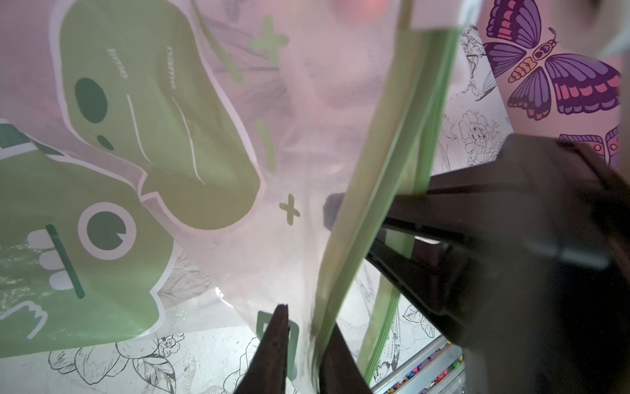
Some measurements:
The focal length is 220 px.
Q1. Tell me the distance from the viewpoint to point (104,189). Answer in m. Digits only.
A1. 0.210

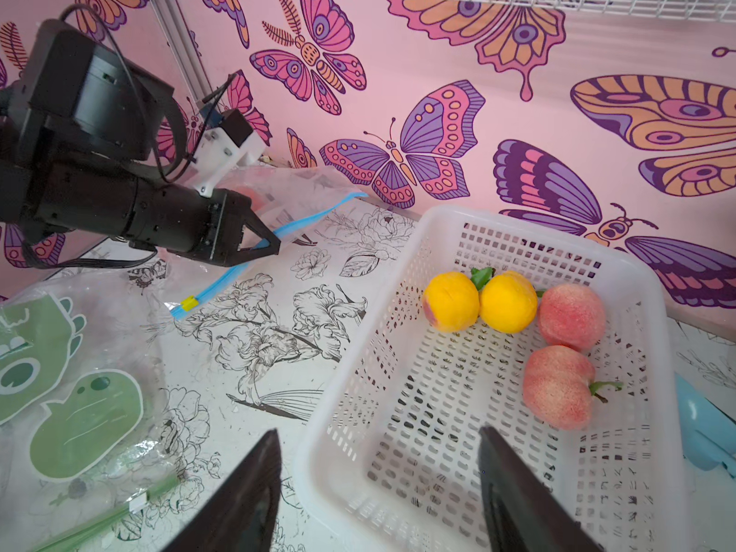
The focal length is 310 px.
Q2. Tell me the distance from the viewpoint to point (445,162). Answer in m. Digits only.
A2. 0.488

